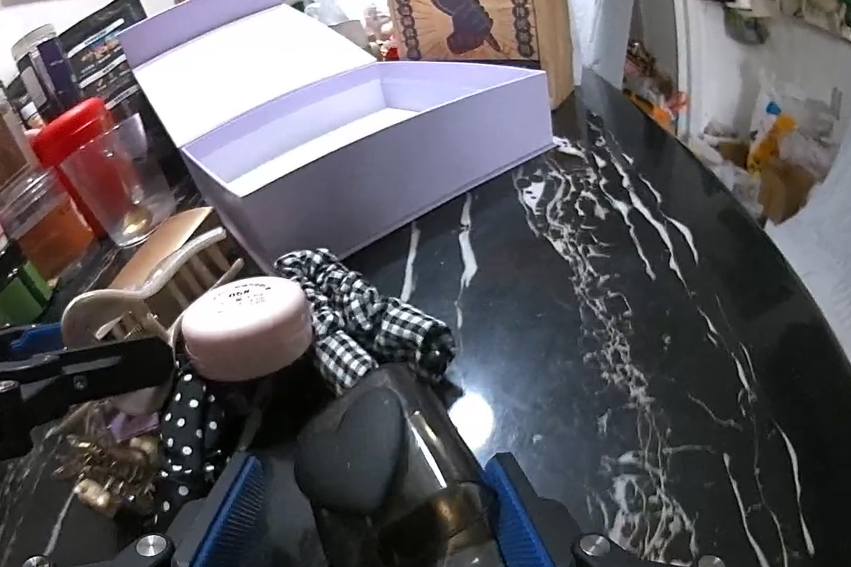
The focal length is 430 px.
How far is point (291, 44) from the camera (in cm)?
38.4
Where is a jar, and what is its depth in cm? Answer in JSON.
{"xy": [40, 217], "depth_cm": 30.8}
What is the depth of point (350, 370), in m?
0.142
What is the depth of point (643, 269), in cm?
16.5
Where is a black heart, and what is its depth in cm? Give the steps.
Pixel: (345, 468)
Edges: (340, 512), (358, 396)
Span in pixels = √((358 − 340)² + (512 − 396)²) = 117 px
Physical span ≈ 3.3 cm
Distance from the camera = focal length × physical span / span in pixels = 430 × 3.3 / 117 = 12.1 cm
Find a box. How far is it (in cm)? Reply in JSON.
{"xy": [310, 142], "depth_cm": 38.2}
